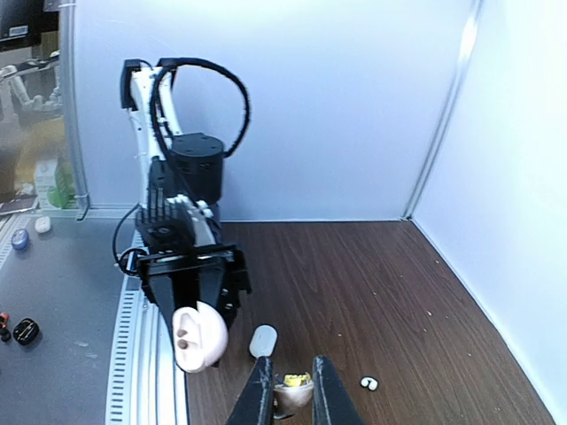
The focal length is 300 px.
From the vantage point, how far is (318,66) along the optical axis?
655mm

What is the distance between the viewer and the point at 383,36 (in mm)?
639

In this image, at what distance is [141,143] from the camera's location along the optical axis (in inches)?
18.32

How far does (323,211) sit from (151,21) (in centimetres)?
69.8

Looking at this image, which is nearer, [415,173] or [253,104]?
[253,104]

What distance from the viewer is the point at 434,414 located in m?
0.40

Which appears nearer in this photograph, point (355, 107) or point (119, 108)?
point (119, 108)

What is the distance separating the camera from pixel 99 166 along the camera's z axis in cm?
65.5

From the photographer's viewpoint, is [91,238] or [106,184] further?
[106,184]

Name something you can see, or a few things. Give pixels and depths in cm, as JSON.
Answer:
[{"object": "small earbud", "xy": [372, 384], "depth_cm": 44.7}, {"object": "white stub", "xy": [263, 336], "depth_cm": 48.9}]

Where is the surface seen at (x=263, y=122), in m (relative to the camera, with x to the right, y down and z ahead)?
(-0.059, -0.214, 0.709)

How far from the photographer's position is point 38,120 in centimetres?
80.7

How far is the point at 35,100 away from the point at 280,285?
111.0 cm

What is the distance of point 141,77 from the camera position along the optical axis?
1.270 feet

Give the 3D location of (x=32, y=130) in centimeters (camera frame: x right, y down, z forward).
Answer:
(-91.3, -28.6, 77.6)

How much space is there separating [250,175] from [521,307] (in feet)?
2.53

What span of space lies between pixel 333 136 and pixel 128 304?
2.071ft

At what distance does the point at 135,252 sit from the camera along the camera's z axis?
2.017 ft
